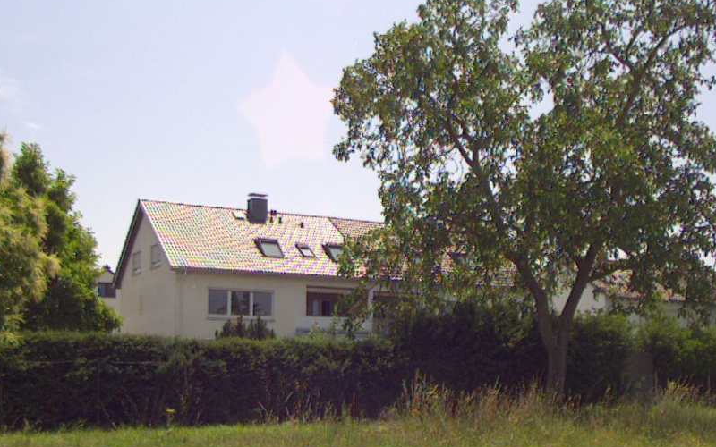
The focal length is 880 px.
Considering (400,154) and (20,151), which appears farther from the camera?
(20,151)

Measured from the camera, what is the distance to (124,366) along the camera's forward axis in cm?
1699

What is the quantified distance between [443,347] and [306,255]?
30.7 m

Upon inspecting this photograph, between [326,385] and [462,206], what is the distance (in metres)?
4.77

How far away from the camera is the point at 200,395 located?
58.3 feet

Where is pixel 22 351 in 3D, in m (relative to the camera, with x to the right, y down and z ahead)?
(-6.43, 2.35, 16.44)

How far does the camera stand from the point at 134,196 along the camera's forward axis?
51993 millimetres

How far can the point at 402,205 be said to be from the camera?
22.4 meters

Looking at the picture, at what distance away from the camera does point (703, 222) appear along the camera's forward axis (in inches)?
793

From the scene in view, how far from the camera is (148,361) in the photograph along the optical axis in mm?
17499

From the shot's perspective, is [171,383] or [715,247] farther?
[715,247]

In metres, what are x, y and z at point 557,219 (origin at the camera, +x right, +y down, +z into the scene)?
(4.30, -0.04, 19.51)

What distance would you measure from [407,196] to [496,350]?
427 centimetres

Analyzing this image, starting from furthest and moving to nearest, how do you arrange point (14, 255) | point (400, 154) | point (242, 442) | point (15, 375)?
1. point (400, 154)
2. point (15, 375)
3. point (14, 255)
4. point (242, 442)

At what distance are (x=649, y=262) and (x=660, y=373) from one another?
27.5 ft

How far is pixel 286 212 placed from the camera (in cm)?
5635

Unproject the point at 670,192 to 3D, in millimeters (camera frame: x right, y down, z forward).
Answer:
(6229, -544, 18184)

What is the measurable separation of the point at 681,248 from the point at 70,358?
12332mm

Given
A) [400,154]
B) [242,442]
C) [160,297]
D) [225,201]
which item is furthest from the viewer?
[225,201]

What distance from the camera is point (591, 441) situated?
12.1m

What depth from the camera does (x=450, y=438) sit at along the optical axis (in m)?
12.2

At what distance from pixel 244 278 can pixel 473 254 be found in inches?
1192

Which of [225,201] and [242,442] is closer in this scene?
[242,442]
